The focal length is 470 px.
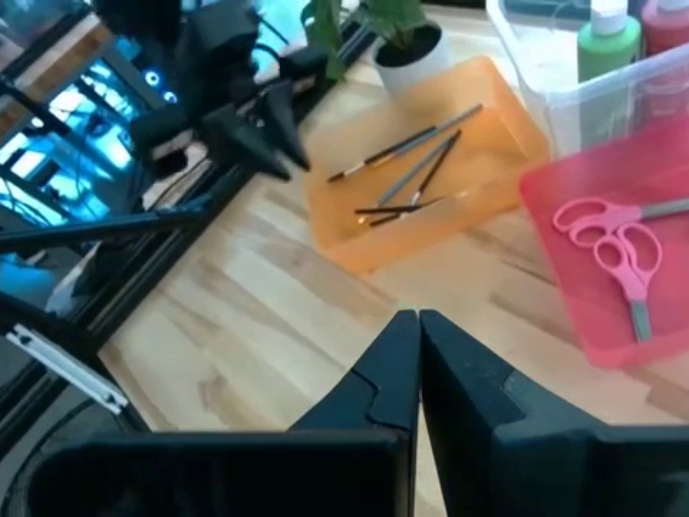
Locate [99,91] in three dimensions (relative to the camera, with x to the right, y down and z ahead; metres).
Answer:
(-1.304, -0.895, 2.597)

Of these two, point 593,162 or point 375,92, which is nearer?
point 593,162

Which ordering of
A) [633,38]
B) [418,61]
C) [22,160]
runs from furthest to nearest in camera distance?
[22,160]
[418,61]
[633,38]

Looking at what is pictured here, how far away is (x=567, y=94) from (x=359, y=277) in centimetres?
28.1

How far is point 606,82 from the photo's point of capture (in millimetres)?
334

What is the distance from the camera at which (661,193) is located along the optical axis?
0.42 metres

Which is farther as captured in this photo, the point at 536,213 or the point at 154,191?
the point at 154,191

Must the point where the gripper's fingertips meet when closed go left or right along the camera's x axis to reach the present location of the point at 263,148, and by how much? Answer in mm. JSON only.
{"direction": "left", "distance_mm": 86}

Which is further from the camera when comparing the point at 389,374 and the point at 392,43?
the point at 392,43

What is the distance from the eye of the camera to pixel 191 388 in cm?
55.0

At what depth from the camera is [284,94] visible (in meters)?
0.41

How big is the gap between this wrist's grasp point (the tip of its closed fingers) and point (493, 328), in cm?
34.8

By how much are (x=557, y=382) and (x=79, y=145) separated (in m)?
2.88

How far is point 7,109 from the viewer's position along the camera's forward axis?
1335 mm

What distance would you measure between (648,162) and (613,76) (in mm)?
130

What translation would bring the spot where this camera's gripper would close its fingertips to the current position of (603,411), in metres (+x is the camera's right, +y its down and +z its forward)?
(0.187, 0.104, 0.249)

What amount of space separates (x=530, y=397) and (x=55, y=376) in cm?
71.3

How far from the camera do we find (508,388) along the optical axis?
0.07 m

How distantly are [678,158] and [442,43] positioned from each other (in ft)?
0.95

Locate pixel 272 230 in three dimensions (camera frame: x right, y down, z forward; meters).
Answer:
(-0.094, -0.037, 0.630)

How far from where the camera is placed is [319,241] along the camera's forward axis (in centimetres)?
49.1

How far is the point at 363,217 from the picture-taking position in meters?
0.57

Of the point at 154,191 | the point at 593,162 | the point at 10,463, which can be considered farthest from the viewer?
the point at 154,191

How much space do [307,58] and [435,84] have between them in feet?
0.66

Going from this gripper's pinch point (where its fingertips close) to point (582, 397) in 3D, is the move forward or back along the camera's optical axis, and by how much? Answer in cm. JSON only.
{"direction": "forward", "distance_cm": 26.1}

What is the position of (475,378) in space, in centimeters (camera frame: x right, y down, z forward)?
(2.0, 1.8, 7.1)

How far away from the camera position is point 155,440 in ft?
0.12
